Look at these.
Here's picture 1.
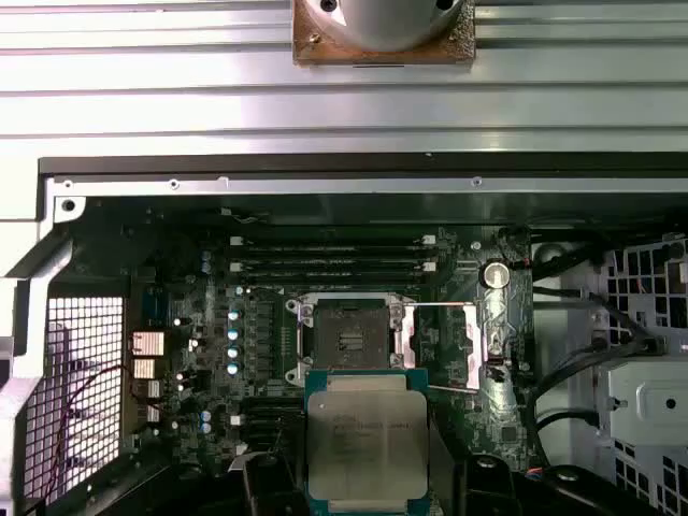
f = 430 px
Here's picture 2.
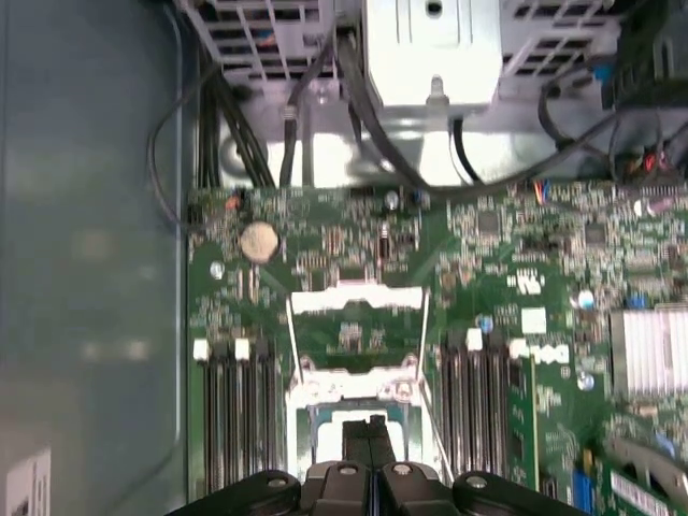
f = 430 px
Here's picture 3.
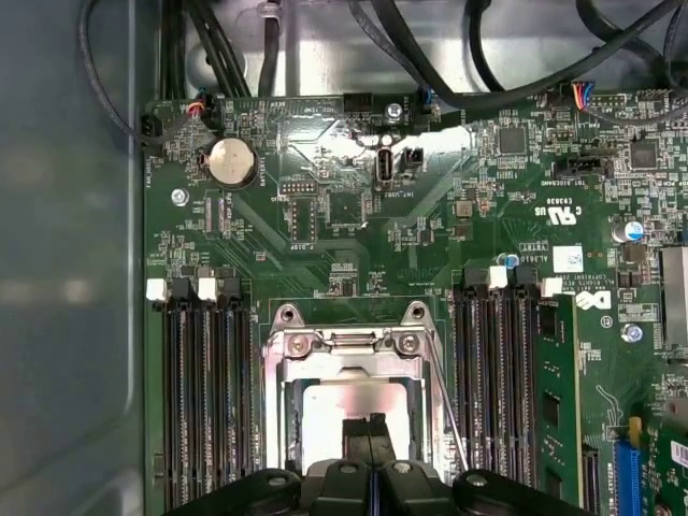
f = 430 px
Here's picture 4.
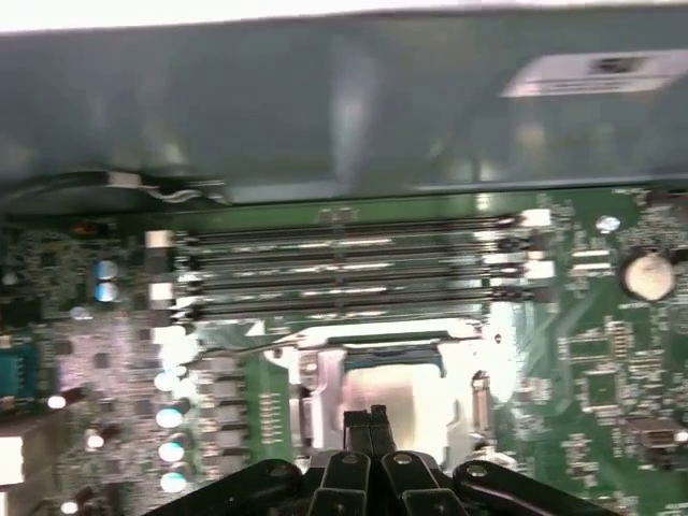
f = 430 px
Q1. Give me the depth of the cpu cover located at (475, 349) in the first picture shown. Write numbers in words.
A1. Two hundred eighty-seven millimetres.

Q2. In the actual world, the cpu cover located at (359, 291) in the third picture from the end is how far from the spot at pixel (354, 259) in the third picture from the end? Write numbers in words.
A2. Seventeen millimetres.

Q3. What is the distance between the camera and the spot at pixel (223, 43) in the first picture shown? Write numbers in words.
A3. Three hundred sixty-eight millimetres.

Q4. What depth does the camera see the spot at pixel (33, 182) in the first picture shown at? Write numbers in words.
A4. One hundred ninety-three millimetres.

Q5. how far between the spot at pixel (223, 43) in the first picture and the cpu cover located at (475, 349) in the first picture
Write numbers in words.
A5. Three hundred twenty-six millimetres.

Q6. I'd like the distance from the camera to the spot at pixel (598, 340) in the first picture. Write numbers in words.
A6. Three hundred forty-four millimetres.

